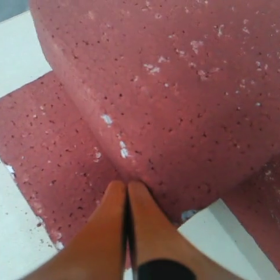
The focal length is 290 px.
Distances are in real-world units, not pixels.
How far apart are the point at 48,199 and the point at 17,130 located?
1.75 inches

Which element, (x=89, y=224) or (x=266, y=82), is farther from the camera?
(x=266, y=82)

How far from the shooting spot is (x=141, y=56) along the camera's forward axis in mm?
127

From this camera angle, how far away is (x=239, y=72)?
0.417 ft

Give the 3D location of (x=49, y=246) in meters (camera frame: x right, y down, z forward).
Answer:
(-0.061, 0.072, 0.195)

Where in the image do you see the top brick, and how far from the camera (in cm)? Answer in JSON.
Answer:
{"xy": [201, 87], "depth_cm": 12.4}

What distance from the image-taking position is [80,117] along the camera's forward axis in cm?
17.5

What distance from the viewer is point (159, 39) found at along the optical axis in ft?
0.429

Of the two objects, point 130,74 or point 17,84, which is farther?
point 17,84

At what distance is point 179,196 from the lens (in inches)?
4.34

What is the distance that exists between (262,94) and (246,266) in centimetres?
14.3

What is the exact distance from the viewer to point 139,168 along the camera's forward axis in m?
0.113

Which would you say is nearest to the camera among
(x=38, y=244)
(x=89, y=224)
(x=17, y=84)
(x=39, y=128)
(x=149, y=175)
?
(x=89, y=224)

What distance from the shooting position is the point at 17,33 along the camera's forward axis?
0.782 ft

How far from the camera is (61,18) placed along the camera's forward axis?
0.131 m

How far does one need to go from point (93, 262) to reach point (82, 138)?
112 mm

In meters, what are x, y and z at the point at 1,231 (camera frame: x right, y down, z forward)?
(-0.092, 0.061, 0.191)

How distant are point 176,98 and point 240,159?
0.114 ft
